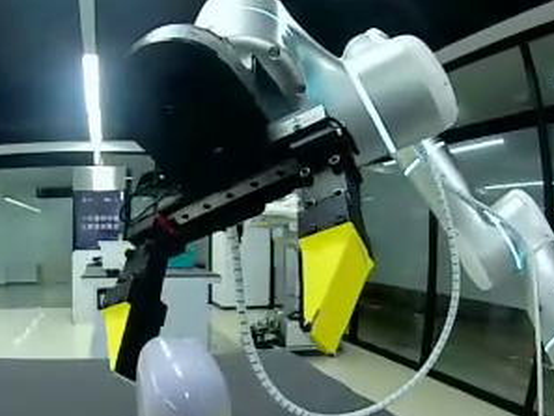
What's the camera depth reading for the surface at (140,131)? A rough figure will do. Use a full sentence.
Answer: The camera is separated from the surface at (140,131) by 0.2 m.
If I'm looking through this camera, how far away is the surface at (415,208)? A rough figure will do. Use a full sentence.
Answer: Looking through the camera, the surface at (415,208) is about 2.9 m away.
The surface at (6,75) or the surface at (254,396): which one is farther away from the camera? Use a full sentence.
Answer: From the camera's viewpoint, the farther of the surface at (6,75) and the surface at (254,396) is the surface at (6,75).
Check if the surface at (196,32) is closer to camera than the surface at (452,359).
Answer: Yes.
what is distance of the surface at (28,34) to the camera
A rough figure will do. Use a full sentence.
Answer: Along the camera's viewing axis, the surface at (28,34) is 2.6 m out.
